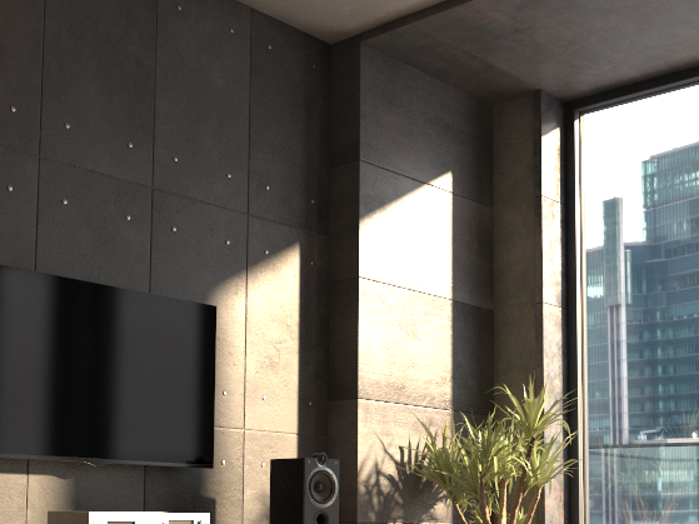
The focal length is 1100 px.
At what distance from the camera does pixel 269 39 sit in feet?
18.2

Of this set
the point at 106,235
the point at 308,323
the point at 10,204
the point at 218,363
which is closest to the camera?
the point at 10,204

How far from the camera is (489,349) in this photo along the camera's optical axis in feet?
20.7

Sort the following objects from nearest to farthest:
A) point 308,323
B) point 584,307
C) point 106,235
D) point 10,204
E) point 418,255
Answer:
point 10,204 < point 106,235 < point 308,323 < point 418,255 < point 584,307

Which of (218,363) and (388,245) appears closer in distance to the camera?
(218,363)

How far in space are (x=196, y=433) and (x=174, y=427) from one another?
0.13 meters

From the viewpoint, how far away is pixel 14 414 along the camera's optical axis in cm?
400

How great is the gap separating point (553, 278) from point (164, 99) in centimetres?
249

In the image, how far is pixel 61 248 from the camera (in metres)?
4.39

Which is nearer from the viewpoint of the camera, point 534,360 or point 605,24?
point 605,24

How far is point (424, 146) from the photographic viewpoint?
240 inches

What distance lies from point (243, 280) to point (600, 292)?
2.19m

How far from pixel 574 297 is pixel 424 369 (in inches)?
41.9

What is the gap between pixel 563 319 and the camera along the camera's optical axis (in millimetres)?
6315

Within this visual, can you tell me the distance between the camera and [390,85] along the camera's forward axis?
5.92 meters

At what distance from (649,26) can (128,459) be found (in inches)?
129

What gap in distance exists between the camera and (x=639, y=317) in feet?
20.1

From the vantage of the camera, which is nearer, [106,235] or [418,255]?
[106,235]

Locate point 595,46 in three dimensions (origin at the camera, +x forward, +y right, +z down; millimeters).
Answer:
(5897, 1226, -1065)

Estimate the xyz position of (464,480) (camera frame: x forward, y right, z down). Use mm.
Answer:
(5543, 579, 1098)

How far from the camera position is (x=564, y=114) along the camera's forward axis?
6.61m

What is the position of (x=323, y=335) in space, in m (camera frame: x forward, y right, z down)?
(5.54, -0.13, 0.37)

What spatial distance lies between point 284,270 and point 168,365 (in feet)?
3.20
